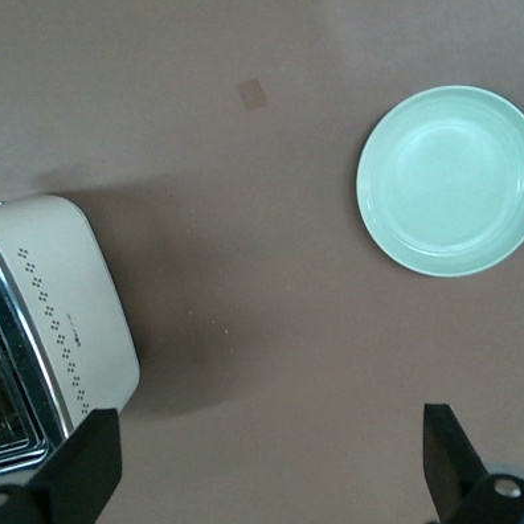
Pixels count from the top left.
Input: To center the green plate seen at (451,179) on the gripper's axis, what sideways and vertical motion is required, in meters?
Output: Move 0.165 meters right and 0.076 meters up.
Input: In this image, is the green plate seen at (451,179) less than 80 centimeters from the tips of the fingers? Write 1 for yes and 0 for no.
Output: 1
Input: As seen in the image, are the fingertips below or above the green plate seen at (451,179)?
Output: The fingertips appear below the green plate seen at (451,179) in the image.
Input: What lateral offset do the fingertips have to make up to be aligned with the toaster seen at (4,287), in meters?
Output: Around 0.223 meters left.
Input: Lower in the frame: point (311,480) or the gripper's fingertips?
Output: In the frame, point (311,480) appears lower than the gripper's fingertips.
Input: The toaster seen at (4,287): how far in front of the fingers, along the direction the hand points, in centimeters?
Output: Approximately 22.7 centimeters.
